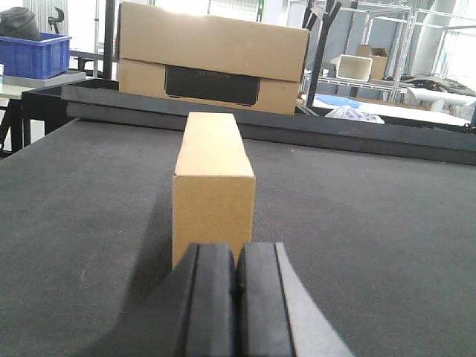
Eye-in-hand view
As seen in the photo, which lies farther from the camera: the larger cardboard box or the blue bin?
the blue bin
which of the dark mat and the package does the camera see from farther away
the dark mat
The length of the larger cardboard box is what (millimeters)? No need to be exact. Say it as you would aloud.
four hundred seventy-five millimetres
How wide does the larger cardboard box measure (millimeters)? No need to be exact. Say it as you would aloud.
two hundred thirteen millimetres
